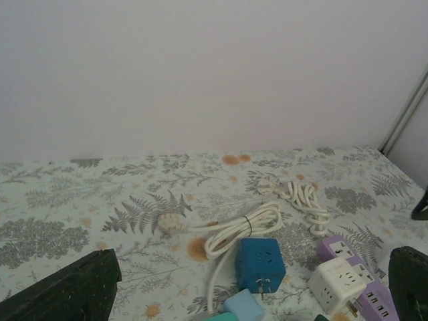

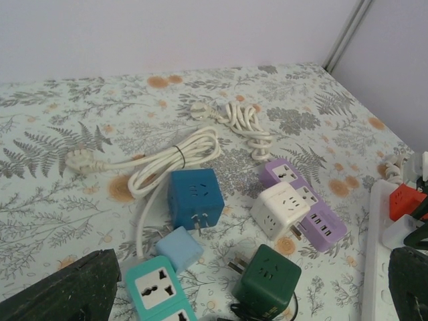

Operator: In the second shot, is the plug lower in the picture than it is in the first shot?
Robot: no
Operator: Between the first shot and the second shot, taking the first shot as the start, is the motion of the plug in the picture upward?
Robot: yes
